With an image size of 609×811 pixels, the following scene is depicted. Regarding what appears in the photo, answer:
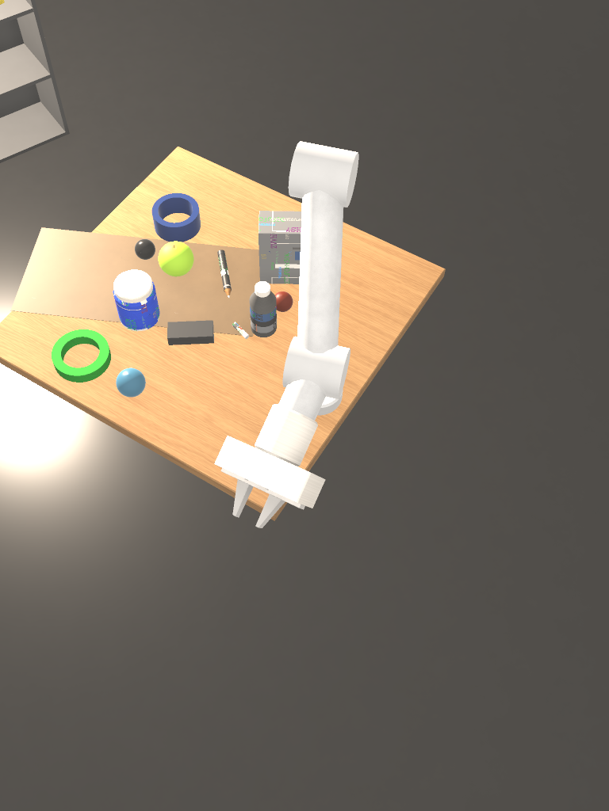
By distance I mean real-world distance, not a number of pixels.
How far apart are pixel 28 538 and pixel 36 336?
2.198 feet

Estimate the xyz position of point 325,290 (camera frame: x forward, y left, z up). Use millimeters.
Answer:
(1196, -28, 155)

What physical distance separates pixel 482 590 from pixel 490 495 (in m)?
0.27

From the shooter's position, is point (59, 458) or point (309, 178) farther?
point (59, 458)

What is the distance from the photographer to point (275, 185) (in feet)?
9.64

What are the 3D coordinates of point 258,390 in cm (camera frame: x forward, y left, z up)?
(175.5, 9.2, 3.1)

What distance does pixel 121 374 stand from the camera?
1706 mm

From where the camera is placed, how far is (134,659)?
6.889 feet

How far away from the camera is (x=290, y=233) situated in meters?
1.77

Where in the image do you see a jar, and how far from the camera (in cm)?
(135, 300), 174.0 cm

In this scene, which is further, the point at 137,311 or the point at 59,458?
the point at 59,458

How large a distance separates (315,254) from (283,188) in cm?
182.0

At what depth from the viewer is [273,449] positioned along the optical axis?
119.7 centimetres

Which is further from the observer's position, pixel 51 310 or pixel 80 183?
pixel 80 183

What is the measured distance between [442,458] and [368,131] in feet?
4.26

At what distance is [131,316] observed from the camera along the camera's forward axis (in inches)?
69.93

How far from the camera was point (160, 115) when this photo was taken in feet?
10.20

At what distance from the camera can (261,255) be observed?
182.1 cm
